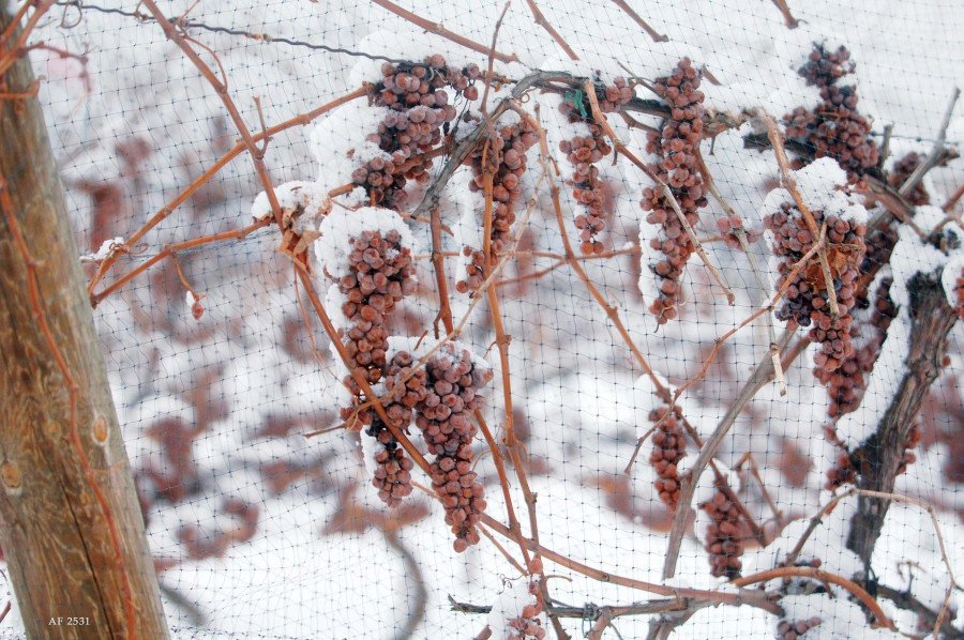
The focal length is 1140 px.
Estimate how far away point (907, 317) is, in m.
0.980
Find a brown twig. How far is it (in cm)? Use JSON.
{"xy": [213, 171], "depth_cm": 75.8}
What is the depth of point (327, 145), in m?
0.770
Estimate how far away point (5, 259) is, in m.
0.623
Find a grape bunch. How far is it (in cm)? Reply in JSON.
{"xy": [677, 180], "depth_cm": 81.9}
